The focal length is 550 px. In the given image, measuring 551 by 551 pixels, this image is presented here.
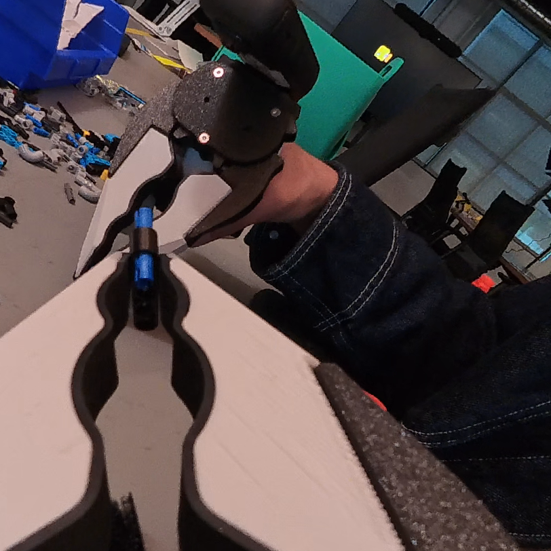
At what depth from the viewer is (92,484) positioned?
6.8 cm

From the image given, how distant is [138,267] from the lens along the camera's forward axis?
0.434 ft

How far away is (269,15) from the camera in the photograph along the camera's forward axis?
25.5 centimetres

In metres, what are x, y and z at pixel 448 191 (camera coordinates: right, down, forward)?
(1.240, -0.636, 4.705)

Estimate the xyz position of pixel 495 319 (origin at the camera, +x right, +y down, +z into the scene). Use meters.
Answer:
(0.158, 0.036, 0.466)

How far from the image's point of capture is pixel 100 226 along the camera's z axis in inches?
12.19

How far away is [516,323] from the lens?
1.483 ft

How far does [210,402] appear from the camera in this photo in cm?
8.9

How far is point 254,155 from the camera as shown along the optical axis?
0.324 meters

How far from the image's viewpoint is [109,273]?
0.379ft

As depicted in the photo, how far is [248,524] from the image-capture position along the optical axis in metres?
0.068

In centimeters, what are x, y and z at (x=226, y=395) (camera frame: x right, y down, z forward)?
(-0.9, 2.0, 8.8)
